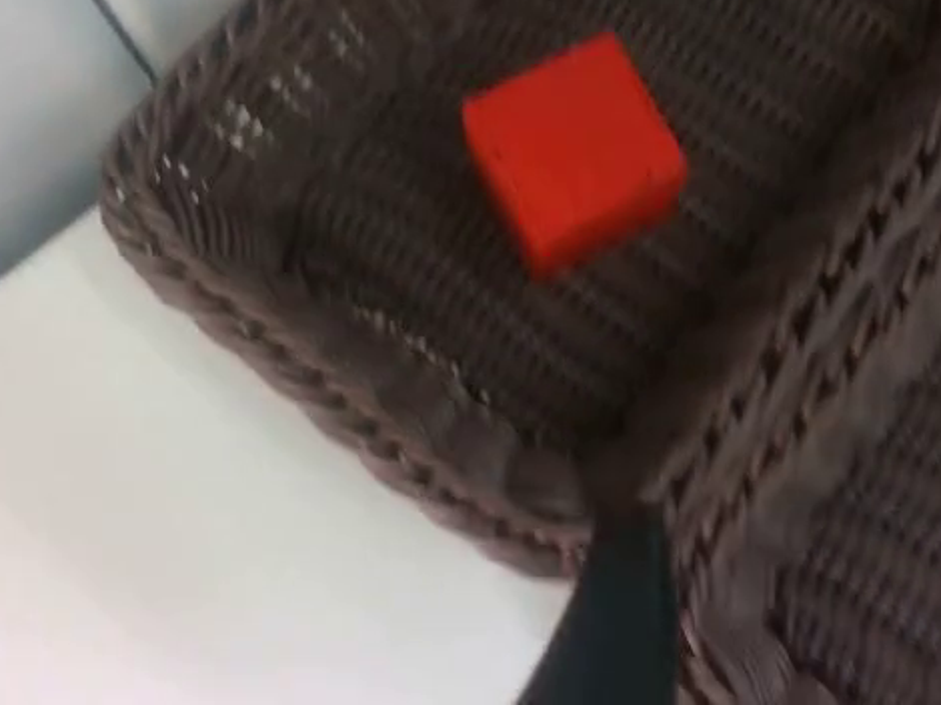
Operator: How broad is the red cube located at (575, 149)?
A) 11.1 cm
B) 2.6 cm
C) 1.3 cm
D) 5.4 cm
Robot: D)
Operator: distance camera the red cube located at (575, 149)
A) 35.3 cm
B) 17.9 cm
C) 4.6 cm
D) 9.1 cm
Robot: A)
